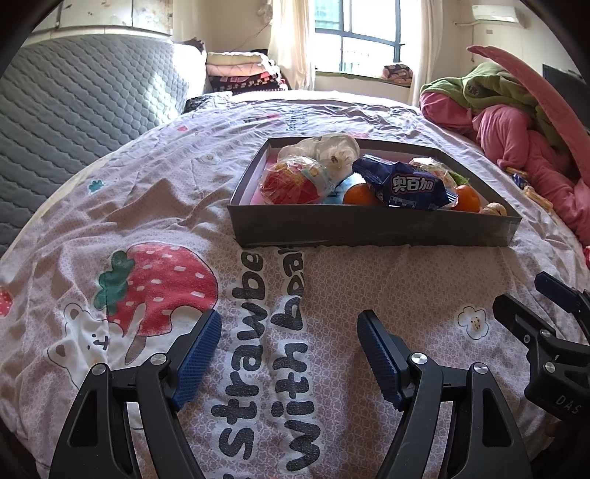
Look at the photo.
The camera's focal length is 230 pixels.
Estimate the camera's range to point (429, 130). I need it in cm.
The estimated depth of point (429, 130) from the camera is 53.1 centimeters.
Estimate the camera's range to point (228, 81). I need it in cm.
The estimated depth of point (228, 81) from the camera is 140.8 centimeters.
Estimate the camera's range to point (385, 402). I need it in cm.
The estimated depth of point (385, 402) from the camera is 9.0 centimeters.
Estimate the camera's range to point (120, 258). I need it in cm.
The estimated depth of point (120, 258) from the camera is 15.7 centimeters.
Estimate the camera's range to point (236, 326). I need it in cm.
The estimated depth of point (236, 326) from the camera is 12.6 centimeters.
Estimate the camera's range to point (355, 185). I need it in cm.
The estimated depth of point (355, 185) from the camera is 17.9 centimeters.
